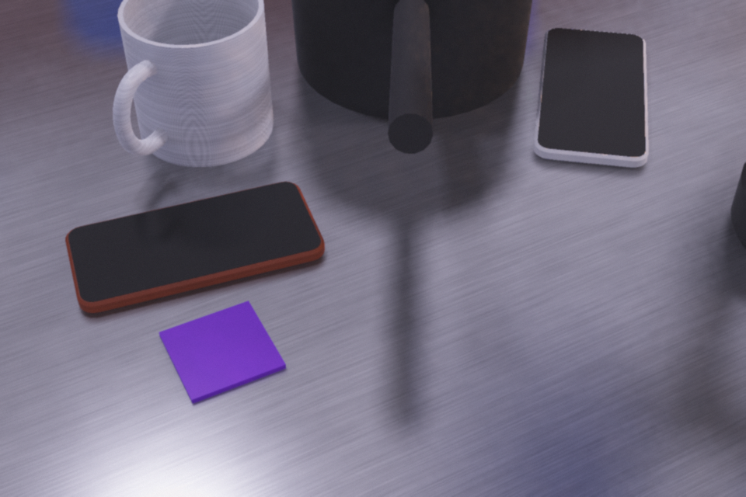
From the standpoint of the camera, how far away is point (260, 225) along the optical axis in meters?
0.630

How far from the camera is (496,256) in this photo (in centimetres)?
62.2

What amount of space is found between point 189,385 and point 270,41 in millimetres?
330

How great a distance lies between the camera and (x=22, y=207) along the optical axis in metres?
0.655

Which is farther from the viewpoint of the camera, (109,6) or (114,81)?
(109,6)

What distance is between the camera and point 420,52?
0.580 metres

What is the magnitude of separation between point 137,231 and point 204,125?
8.2 centimetres

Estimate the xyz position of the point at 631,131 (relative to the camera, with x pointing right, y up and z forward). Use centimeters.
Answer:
(16.8, 7.6, 69.5)

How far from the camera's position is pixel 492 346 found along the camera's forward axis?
22.48 inches

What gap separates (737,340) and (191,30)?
0.396 m

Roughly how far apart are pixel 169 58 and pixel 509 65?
0.770 feet

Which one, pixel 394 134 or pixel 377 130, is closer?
pixel 394 134

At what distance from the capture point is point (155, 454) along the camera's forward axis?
0.521 m

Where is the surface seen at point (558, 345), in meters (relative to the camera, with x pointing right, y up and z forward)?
(0.099, -0.052, 0.572)

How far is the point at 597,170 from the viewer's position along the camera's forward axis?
679 mm

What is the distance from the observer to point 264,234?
62.4 cm

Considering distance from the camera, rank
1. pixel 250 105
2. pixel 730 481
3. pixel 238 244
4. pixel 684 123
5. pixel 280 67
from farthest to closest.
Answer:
pixel 280 67
pixel 684 123
pixel 250 105
pixel 238 244
pixel 730 481
